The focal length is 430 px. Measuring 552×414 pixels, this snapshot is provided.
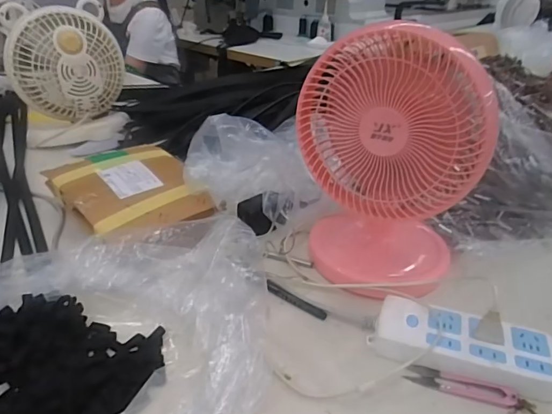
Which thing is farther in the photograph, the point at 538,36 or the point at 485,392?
the point at 538,36

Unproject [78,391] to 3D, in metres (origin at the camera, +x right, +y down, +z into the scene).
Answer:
(-0.179, 0.167, 0.389)

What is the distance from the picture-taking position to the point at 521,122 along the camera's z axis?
2.269 ft

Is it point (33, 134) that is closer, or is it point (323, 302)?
point (323, 302)

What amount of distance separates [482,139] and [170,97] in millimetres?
850

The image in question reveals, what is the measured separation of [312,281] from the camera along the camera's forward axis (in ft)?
1.85

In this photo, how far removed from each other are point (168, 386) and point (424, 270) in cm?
35.5

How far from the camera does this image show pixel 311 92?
49.6 cm

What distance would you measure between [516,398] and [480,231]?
30.4 cm

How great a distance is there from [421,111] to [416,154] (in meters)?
0.05

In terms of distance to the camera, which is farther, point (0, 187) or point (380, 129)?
point (0, 187)

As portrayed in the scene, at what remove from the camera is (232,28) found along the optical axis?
2095 millimetres

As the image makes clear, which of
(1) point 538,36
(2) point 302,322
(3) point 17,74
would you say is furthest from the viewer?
(1) point 538,36

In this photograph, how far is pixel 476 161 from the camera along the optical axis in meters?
0.43

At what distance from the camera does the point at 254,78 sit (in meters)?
1.10

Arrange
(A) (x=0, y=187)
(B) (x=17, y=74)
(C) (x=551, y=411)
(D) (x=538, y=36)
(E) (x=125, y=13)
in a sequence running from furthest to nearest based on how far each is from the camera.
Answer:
1. (D) (x=538, y=36)
2. (E) (x=125, y=13)
3. (B) (x=17, y=74)
4. (A) (x=0, y=187)
5. (C) (x=551, y=411)

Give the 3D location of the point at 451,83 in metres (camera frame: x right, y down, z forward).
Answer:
(0.168, -0.119, 0.411)

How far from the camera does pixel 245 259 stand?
0.48 metres

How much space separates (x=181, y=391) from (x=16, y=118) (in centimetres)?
89.2

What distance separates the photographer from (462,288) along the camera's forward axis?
55.2cm

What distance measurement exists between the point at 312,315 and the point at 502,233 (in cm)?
34.6

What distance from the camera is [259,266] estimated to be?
47.7 centimetres

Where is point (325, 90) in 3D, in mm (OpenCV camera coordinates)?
(56, -132, 486)
